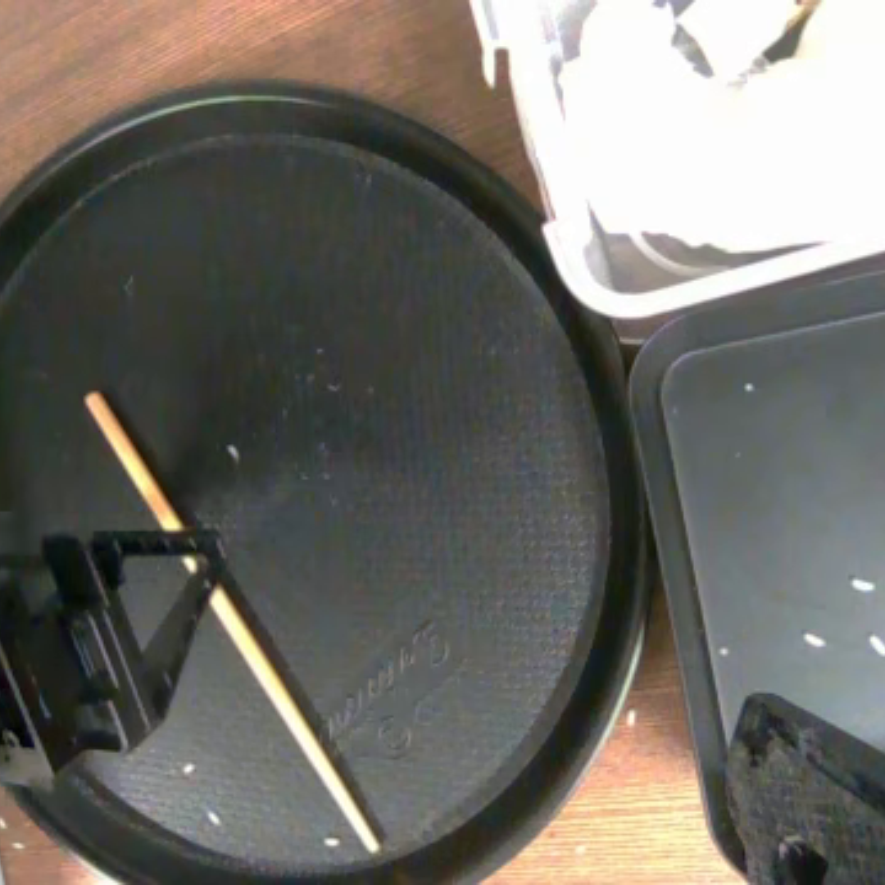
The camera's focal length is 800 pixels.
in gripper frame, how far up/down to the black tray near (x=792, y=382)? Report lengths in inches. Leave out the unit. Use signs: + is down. 0.9
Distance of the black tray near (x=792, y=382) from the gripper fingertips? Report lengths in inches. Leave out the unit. 9.5
